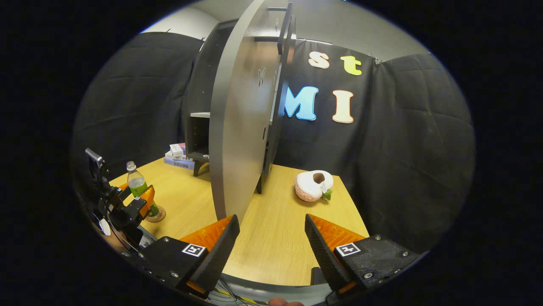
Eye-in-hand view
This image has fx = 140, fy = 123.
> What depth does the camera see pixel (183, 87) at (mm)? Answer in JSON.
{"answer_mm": 781}
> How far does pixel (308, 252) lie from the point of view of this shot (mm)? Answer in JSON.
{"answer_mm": 279}
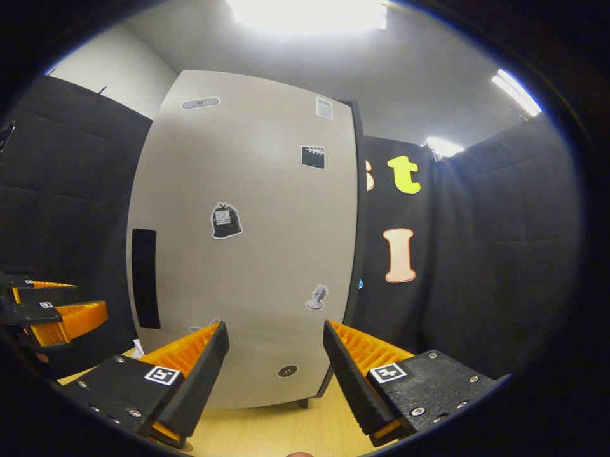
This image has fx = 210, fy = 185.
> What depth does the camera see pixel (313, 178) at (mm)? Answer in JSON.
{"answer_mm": 270}
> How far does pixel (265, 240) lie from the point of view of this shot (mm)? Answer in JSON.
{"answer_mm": 234}
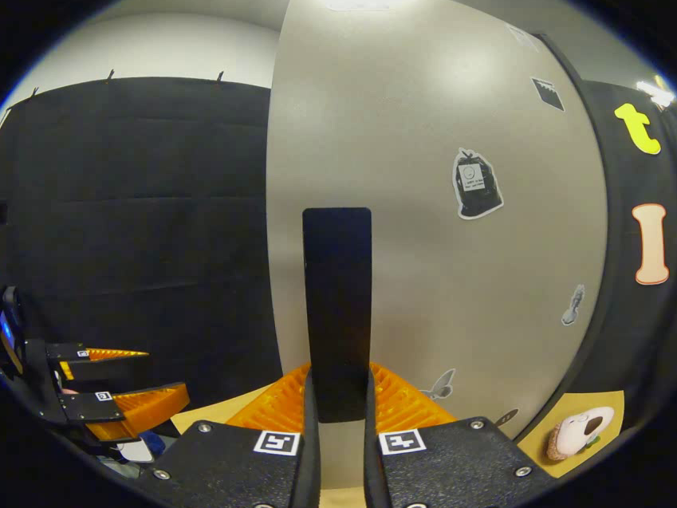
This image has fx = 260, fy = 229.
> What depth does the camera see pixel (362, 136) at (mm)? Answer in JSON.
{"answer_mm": 147}
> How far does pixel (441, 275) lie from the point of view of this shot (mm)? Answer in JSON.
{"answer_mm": 145}
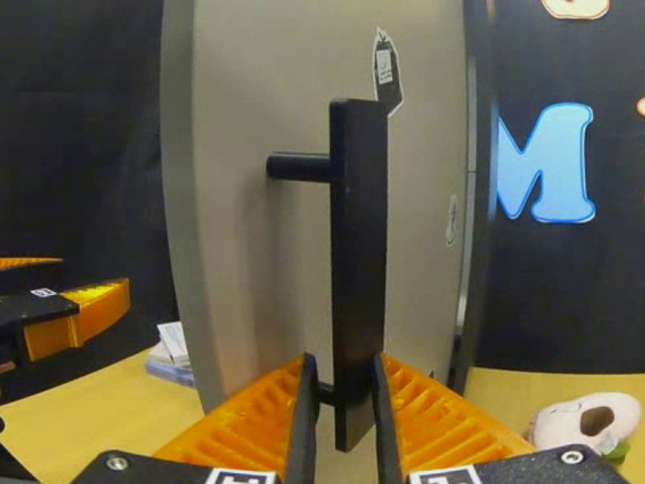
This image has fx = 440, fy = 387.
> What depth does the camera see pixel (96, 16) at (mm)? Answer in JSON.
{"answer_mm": 706}
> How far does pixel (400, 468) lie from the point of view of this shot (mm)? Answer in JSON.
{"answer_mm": 82}
